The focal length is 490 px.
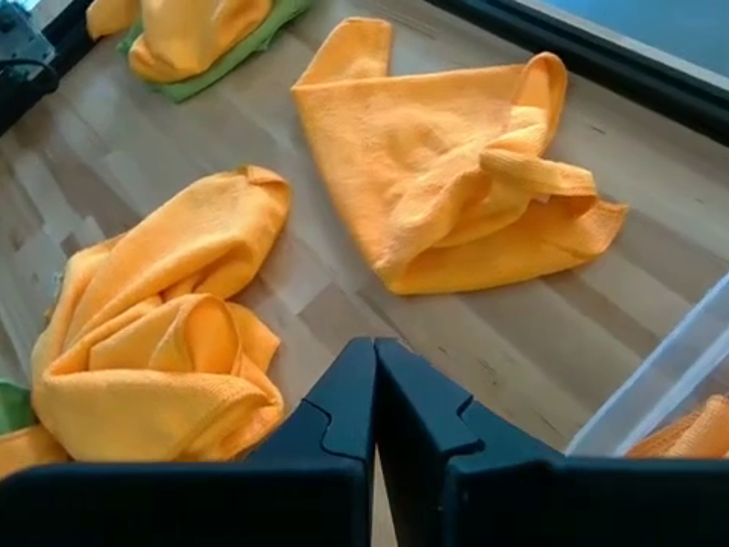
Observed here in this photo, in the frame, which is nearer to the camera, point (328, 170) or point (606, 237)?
point (606, 237)

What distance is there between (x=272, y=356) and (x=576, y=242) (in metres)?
0.218

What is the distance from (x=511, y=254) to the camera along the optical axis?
0.327 meters

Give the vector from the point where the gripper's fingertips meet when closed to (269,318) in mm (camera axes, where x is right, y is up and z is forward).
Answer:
(-76, -15, 266)

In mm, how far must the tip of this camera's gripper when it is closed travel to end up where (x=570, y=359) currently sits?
233

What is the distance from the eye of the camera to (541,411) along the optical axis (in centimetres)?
30.0

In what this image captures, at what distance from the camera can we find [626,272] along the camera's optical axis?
316 mm

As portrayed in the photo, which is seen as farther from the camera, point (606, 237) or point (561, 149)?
point (561, 149)

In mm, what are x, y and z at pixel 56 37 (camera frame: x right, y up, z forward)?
(-385, 296, 589)

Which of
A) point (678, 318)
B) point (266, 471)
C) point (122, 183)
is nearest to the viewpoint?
point (266, 471)

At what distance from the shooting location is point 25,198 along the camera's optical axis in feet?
1.699

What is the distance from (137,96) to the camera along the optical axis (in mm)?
525

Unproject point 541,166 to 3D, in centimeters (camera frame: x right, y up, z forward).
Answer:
(10.3, 6.3, 29.6)

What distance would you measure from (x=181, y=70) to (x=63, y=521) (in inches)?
20.27

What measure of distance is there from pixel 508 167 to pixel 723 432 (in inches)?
6.86

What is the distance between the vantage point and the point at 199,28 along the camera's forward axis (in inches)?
18.42

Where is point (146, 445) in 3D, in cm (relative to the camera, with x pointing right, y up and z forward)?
(-13.8, -10.9, 30.2)

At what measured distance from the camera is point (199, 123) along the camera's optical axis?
0.479m

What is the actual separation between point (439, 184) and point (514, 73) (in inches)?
4.53

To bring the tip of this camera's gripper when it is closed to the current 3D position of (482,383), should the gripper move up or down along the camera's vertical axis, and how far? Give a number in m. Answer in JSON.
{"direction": "down", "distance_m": 0.050}

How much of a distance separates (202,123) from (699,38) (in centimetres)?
41.1

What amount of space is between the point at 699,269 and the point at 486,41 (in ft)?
0.782

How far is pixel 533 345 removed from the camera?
315mm

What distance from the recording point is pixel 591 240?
319 mm

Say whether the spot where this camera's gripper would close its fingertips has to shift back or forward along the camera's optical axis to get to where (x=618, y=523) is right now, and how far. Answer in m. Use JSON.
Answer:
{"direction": "back", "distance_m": 0.073}

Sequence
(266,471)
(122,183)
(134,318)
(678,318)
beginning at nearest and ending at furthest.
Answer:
(266,471), (678,318), (134,318), (122,183)

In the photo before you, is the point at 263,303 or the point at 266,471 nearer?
the point at 266,471
